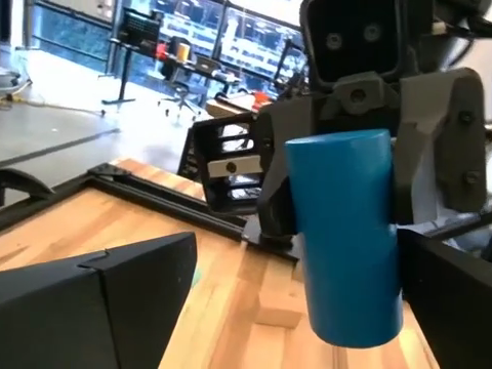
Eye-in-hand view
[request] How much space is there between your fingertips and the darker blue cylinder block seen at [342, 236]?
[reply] 0.024 m
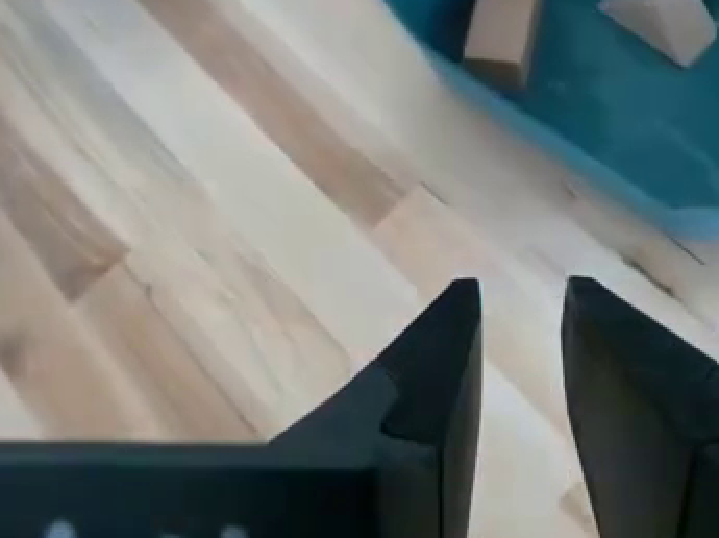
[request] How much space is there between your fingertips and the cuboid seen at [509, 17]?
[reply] 0.253 m
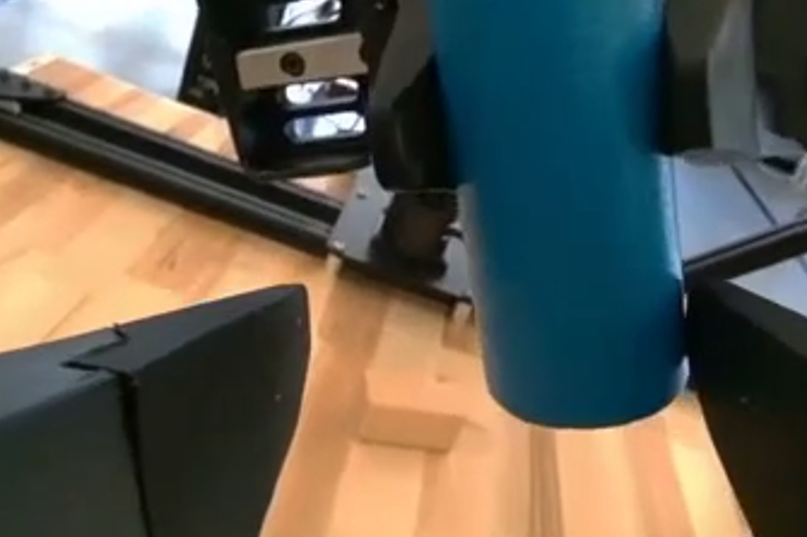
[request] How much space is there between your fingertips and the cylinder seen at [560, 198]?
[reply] 0.023 m
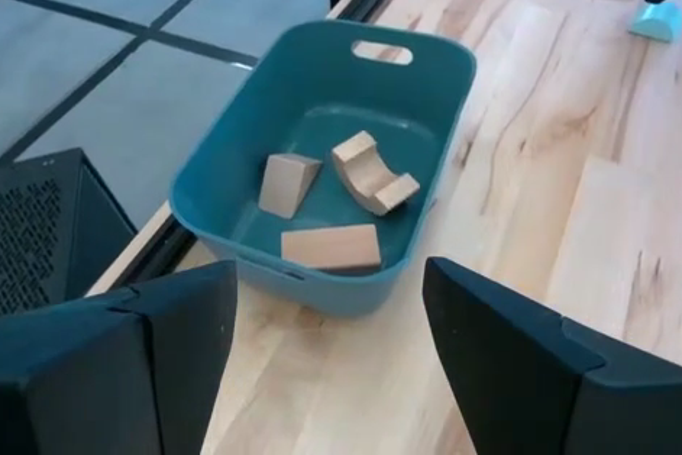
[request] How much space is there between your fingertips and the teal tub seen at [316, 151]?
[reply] 0.280 m
